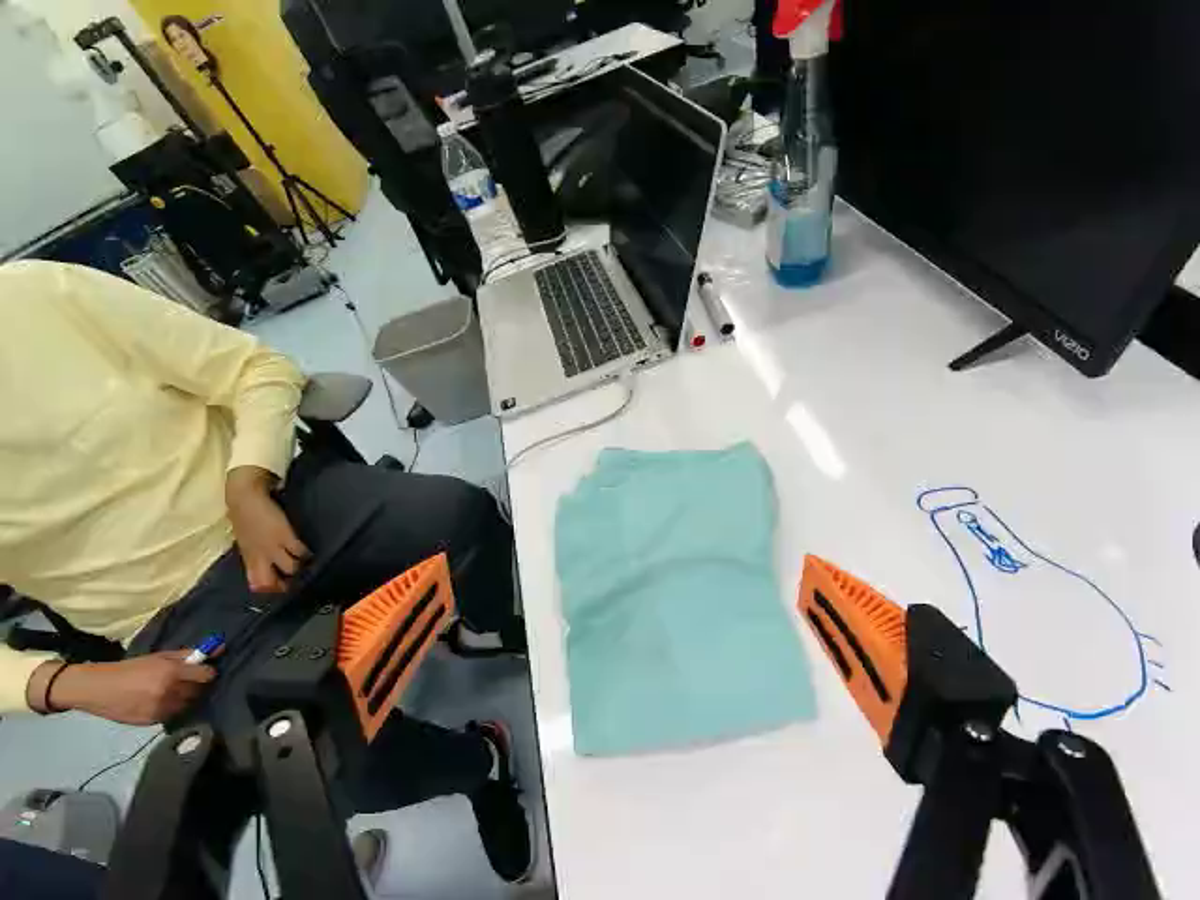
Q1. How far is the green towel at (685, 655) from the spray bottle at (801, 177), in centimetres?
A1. My estimate is 48.0 centimetres.

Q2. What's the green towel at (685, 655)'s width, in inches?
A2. It's about 6.5 inches across.

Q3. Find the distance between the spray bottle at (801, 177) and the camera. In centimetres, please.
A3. The camera is 46.4 centimetres from the spray bottle at (801, 177).

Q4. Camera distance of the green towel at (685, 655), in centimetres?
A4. Close to 31.2 centimetres.

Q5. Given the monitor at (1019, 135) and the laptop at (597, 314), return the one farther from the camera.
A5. Probably the laptop.

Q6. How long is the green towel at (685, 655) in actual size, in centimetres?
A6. About 23.5 centimetres.

